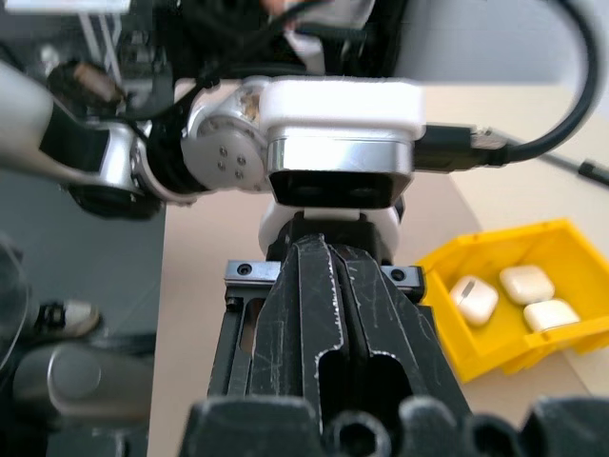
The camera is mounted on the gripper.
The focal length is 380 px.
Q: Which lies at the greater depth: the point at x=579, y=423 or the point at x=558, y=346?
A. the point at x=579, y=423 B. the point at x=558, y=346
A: B
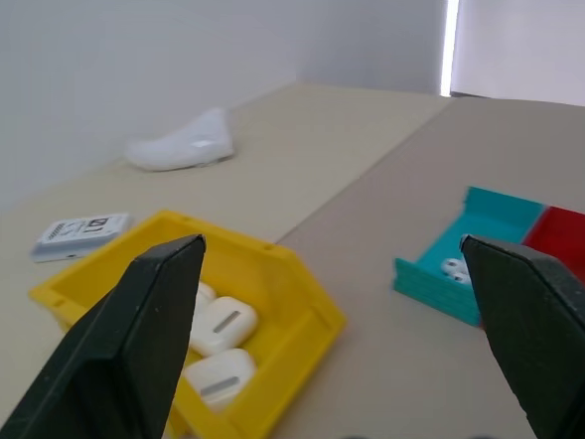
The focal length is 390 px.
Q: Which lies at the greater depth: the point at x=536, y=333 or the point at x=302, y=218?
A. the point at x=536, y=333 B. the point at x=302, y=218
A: B
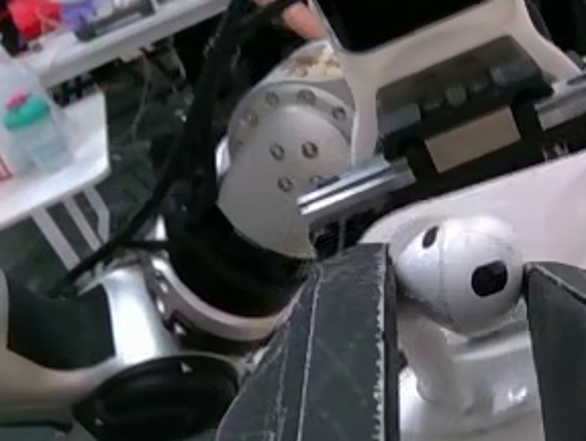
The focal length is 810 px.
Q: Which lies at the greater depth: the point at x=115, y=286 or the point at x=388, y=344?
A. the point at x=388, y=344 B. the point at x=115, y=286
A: B
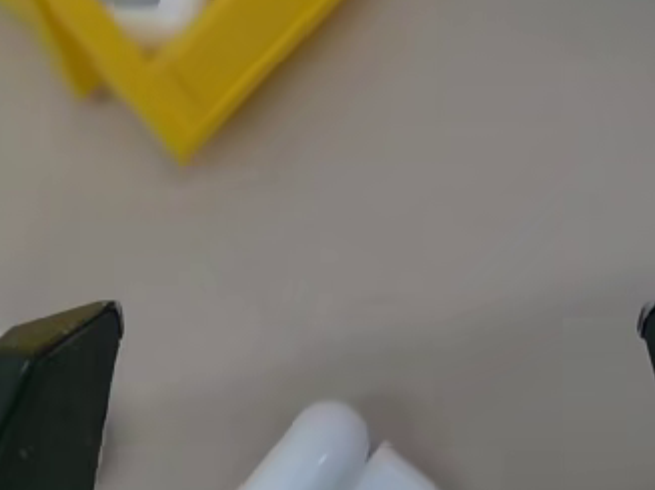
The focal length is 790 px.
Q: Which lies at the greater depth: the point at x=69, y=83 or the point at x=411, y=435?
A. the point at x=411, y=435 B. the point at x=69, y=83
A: B
